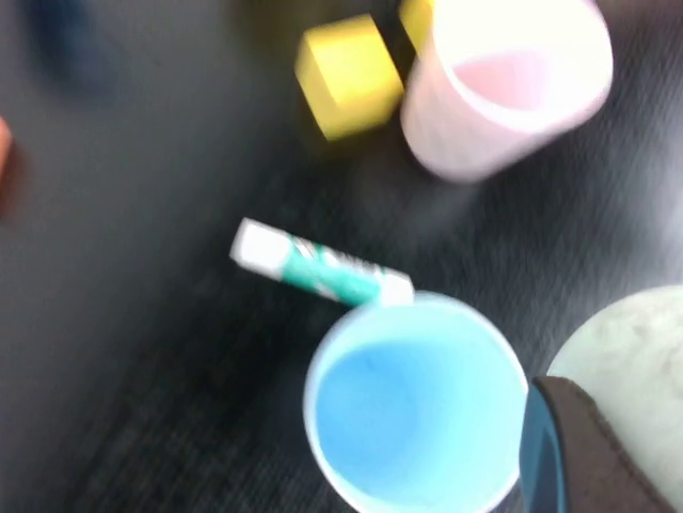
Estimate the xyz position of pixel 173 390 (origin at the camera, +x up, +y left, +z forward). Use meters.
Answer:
(-0.057, 0.076, 0.289)

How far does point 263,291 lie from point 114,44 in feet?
0.489

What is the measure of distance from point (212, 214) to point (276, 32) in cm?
11.0

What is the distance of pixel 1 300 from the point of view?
28.8cm

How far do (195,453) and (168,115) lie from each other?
16.3 centimetres

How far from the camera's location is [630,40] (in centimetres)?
39.3

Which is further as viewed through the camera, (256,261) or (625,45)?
(625,45)

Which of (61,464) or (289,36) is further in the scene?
(289,36)

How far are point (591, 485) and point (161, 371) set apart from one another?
239 millimetres

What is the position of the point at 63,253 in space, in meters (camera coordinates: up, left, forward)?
(0.004, 0.128, 0.298)

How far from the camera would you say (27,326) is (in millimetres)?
287

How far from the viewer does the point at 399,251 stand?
32.6 cm

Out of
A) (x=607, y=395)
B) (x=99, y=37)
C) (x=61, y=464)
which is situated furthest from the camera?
(x=99, y=37)

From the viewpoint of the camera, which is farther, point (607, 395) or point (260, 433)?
point (260, 433)

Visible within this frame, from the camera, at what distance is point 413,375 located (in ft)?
0.936

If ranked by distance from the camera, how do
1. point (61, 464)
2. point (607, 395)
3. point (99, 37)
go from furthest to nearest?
point (99, 37) → point (61, 464) → point (607, 395)

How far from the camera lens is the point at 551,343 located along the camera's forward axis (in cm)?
32.7

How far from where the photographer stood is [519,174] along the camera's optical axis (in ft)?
1.155

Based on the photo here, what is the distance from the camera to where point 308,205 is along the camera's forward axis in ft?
1.062

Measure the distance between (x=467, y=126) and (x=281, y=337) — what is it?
0.128 m

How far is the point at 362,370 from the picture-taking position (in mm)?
292

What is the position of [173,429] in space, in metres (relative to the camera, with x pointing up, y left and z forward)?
(-0.072, 0.074, 0.284)

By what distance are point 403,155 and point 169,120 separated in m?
0.121
